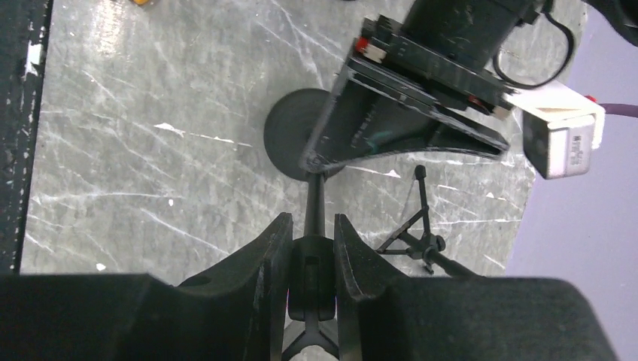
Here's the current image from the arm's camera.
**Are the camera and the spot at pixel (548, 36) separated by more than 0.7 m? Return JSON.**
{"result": false}

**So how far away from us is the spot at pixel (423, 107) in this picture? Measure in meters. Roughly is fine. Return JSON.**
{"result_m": 0.17}

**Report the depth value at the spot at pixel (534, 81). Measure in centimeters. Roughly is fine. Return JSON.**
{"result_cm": 53}

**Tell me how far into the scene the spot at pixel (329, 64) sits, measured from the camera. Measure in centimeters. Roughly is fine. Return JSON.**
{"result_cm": 41}

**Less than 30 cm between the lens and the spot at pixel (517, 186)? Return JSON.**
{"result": false}

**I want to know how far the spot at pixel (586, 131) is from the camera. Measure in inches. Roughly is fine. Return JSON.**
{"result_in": 7}

